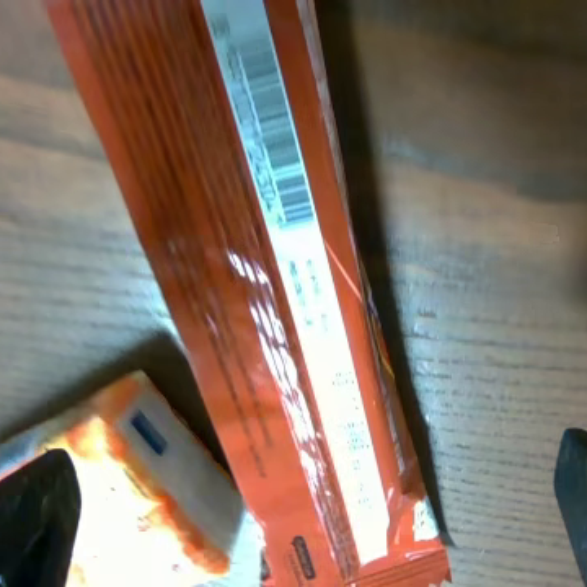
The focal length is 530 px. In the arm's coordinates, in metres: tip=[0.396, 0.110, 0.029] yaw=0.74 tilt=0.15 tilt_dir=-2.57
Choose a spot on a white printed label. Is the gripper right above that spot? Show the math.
White printed label: pixel (281, 196)
Spot straight below the gripper: (318, 414)
Gap right in the image ~ -0.007 m
Gap up in the image ~ 0.047 m
Image right, in the arm's axes = (cos(yaw), sin(yaw)) = (cos(0.74), sin(0.74)) = (0.738, 0.674)
Image up, in the arm's axes = (-sin(yaw), cos(yaw)) = (-0.674, 0.738)
Move = gap right * image right + gap up * image up = -0.007 * (0.738, 0.674) + 0.047 * (-0.674, 0.738) = (-0.037, 0.030) m
Target = tip + move = (0.396, 0.110) + (-0.037, 0.030) = (0.359, 0.140) m
Distance to move = sqrt((-0.037)**2 + 0.030**2) = 0.048 m
Lined up (within 0.02 m)? 0.048 >= 0.02, so no
